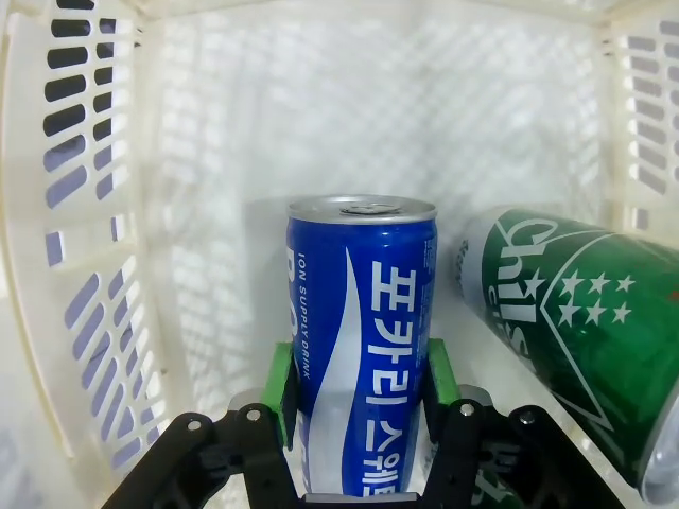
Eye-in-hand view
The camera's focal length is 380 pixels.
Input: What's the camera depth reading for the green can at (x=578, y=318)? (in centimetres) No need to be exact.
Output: 8
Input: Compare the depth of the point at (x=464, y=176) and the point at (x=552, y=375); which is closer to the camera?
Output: point at (x=552, y=375)
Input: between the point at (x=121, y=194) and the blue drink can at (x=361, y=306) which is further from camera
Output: point at (x=121, y=194)
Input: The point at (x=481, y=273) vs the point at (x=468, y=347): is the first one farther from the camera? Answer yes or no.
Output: no
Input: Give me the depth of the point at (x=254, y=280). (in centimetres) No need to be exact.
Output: 17
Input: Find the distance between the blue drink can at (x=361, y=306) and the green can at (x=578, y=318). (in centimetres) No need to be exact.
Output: 6
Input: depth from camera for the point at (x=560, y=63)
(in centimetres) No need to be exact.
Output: 15
